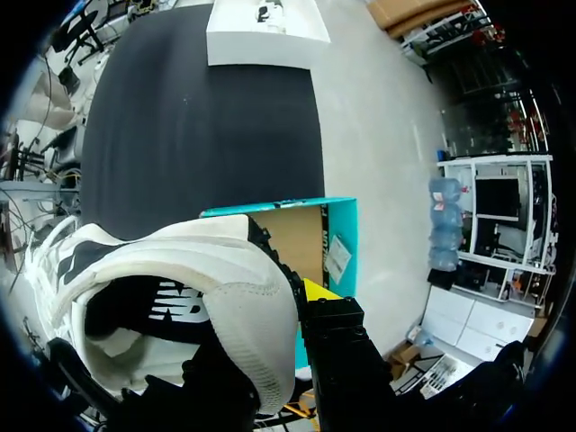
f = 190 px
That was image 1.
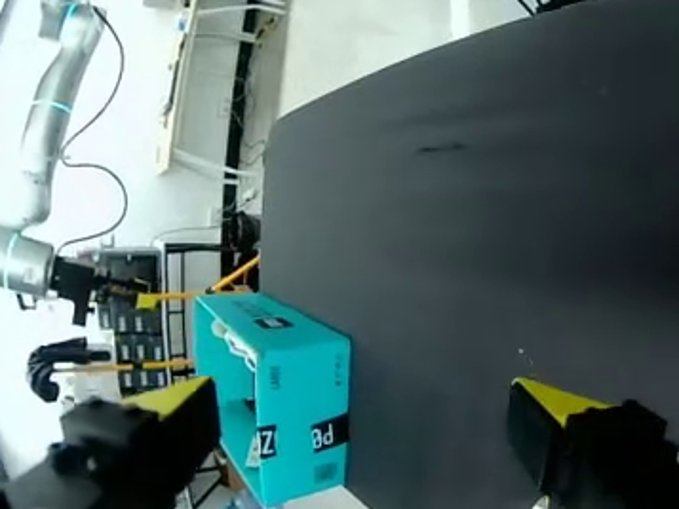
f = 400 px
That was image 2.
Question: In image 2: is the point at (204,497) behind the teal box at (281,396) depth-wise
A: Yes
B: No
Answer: A

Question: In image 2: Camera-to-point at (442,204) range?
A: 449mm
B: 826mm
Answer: A

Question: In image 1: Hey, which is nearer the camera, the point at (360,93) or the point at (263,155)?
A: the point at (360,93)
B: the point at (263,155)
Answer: B

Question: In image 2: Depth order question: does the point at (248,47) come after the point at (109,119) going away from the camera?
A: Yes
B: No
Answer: A

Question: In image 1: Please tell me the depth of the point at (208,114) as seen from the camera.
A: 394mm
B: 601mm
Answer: A

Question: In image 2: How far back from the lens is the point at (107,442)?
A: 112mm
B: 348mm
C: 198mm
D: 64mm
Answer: D

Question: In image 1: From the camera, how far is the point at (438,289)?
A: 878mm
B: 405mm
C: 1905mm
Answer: C

